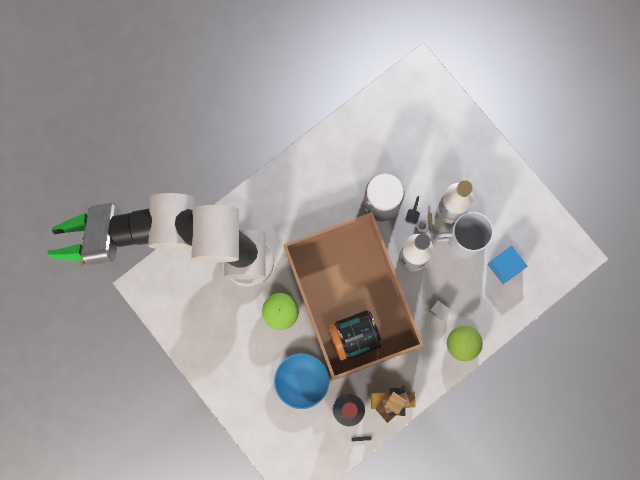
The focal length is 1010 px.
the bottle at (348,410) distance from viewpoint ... 1.94 m
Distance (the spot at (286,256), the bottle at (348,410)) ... 0.40 m
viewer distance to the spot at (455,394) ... 3.00 m
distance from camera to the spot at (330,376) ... 2.15 m
